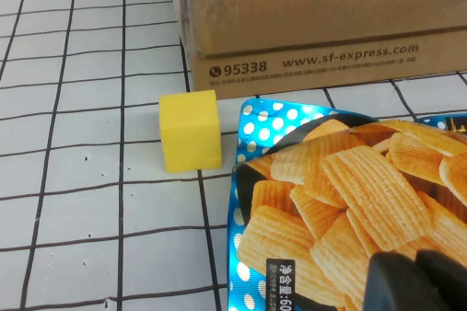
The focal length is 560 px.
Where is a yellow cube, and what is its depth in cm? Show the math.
Location: (189, 116)
Endpoints: (186, 93), (193, 168)
Size in the image = sqrt((193 - 186)^2 + (168 - 93)^2) = 75 px
Physical size ≈ 4.7 cm
Depth = focal length * physical size / size in the image = 560 * 4.7 / 75 = 35.1 cm
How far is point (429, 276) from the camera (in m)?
0.097
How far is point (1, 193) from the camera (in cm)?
34.1
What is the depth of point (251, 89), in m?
0.396
